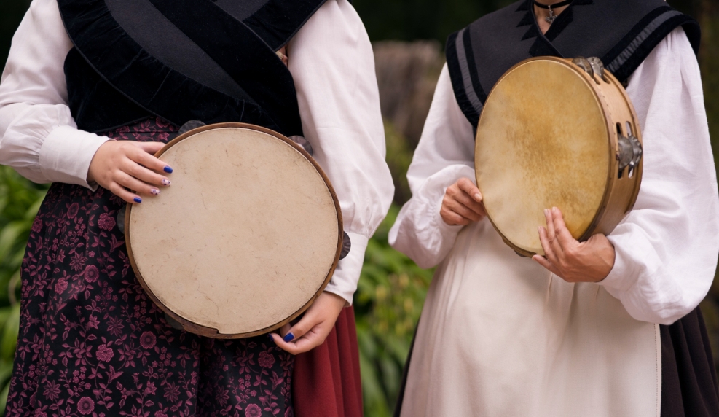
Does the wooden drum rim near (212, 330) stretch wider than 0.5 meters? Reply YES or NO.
NO
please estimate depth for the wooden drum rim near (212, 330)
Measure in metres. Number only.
1.57
